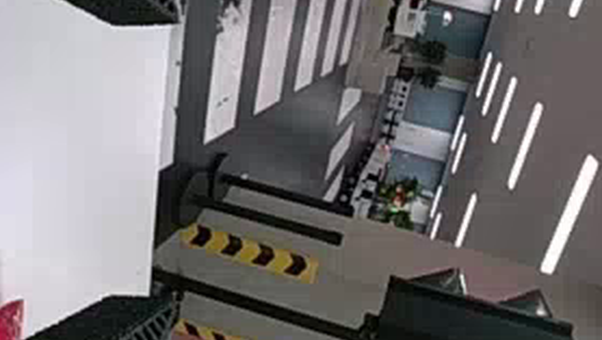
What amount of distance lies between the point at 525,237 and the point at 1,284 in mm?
5508

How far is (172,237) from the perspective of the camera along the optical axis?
105.88 inches

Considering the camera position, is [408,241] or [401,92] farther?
[401,92]

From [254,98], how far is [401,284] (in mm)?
1931

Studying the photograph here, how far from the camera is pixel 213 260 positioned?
9.196 ft

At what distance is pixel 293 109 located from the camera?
437.1cm

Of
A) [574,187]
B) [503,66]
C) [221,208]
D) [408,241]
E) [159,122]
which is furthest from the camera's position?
[503,66]

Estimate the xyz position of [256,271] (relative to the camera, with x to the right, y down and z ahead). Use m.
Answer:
(-0.245, 0.583, 2.751)

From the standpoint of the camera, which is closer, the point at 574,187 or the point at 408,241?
the point at 408,241

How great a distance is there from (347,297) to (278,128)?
6.050 feet

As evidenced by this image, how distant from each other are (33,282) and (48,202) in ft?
0.30

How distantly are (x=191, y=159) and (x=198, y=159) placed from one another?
0.06 metres

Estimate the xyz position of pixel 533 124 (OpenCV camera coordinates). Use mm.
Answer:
(3126, -612, 5982)

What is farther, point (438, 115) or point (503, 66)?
point (438, 115)

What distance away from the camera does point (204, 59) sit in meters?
2.44

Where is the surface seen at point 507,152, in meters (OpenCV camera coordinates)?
(3.300, -0.277, 7.166)

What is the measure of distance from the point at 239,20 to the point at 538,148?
439.9 cm

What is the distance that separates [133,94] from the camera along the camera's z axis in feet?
2.02

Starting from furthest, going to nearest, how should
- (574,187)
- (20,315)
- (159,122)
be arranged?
(574,187), (159,122), (20,315)

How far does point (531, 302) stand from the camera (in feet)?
6.10

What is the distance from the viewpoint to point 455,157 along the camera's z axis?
42.287ft

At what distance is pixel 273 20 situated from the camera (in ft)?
10.54

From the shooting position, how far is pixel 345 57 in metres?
6.17
